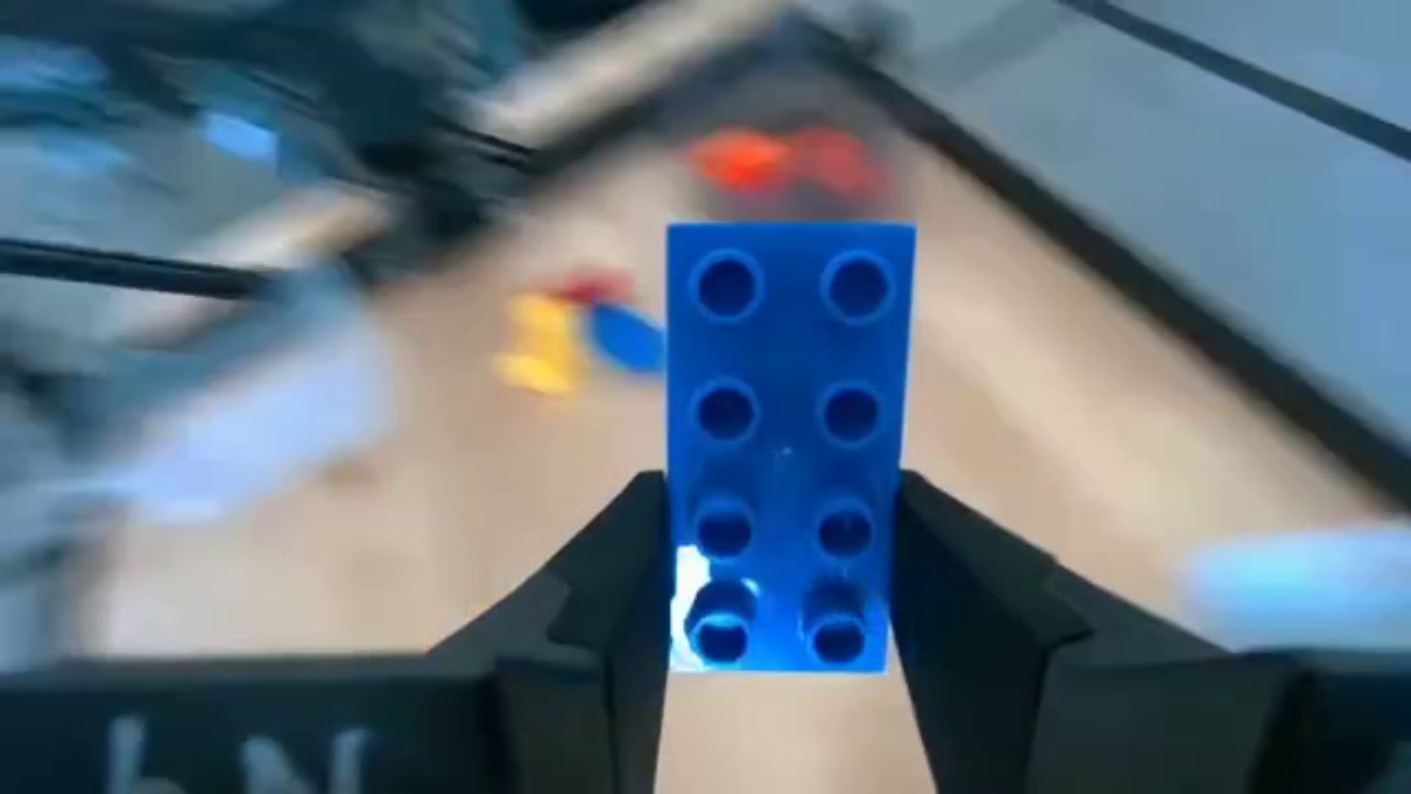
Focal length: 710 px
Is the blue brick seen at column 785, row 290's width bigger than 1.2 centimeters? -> Yes.
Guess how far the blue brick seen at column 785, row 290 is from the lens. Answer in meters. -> Somewhere near 0.090 meters.
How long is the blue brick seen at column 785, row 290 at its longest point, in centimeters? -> Best guess, 6.2 centimeters.
